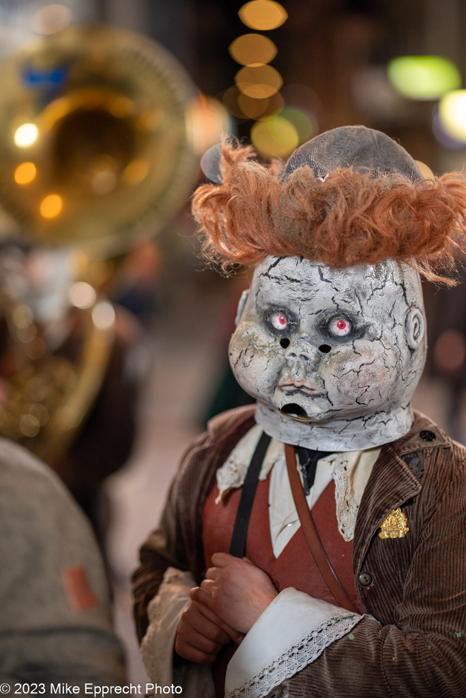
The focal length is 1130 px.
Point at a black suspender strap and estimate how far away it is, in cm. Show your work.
Pixel: (248, 498)
Edge pixels: (235, 555), (263, 433)
Apparent size = sqrt((263 - 235)**2 + (555 - 433)**2) = 125 px
Real size ~ 18.5 cm
Depth = focal length * real size / apparent size = 1130 * 18.5 / 125 = 167.2 cm
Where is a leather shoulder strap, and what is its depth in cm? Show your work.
Pixel: (314, 534)
Edge pixels: (285, 444), (351, 611)
Apparent size = sqrt((351 - 285)**2 + (611 - 444)**2) = 180 px
Real size ~ 24.9 cm
Depth = focal length * real size / apparent size = 1130 * 24.9 / 180 = 156.3 cm
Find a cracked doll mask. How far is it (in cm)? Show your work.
Pixel: (330, 351)
Edge pixels: (260, 264), (399, 436)
Apparent size = sqrt((399 - 260)**2 + (436 - 264)**2) = 221 px
Real size ~ 30.0 cm
Depth = focal length * real size / apparent size = 1130 * 30.0 / 221 = 153.4 cm
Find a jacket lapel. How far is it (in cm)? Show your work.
Pixel: (391, 483)
Edge pixels: (354, 568), (428, 418)
Apparent size = sqrt((428 - 354)**2 + (568 - 418)**2) = 167 px
Real size ~ 23.1 cm
Depth = focal length * real size / apparent size = 1130 * 23.1 / 167 = 156.3 cm
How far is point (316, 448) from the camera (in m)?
1.605
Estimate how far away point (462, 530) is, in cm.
152.0
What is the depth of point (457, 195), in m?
1.527
